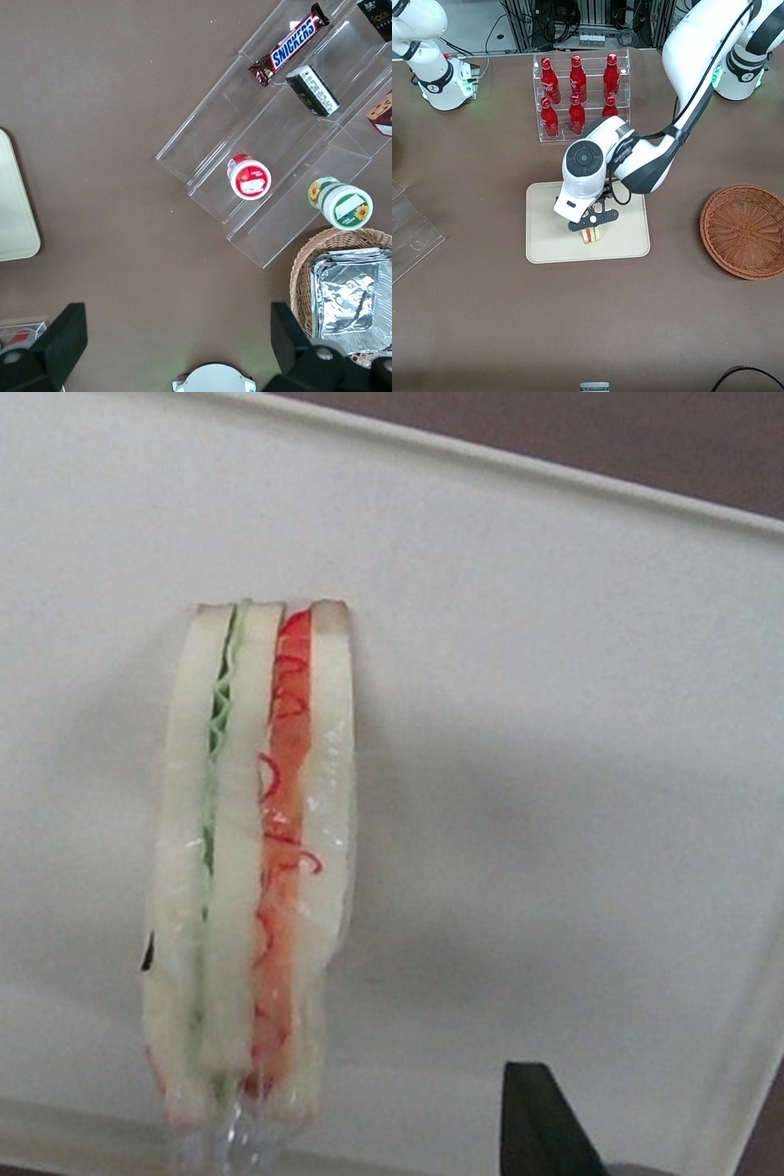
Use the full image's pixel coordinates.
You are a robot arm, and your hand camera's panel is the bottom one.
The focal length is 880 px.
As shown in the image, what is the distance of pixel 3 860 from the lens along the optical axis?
0.908ft

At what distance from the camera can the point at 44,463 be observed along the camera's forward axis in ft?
0.810

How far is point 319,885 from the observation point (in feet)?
0.710

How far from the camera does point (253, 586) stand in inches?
10.32

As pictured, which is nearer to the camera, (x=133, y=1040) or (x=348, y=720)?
(x=348, y=720)

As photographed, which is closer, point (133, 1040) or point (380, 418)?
point (380, 418)

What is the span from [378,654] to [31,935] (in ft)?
0.485

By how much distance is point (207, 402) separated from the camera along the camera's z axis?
0.247 metres

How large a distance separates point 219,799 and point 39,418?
0.125m

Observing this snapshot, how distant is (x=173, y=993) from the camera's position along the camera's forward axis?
0.203 meters

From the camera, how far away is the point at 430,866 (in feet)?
0.954

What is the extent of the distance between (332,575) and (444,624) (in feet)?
0.121

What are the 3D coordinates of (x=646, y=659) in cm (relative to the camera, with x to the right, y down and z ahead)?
(7.8, -3.9, 28.0)

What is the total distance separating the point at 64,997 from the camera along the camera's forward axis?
0.291 m

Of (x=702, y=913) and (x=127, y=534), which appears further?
(x=702, y=913)

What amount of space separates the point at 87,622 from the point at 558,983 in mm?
195

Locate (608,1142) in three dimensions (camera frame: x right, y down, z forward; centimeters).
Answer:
(7.8, 13.1, 32.6)
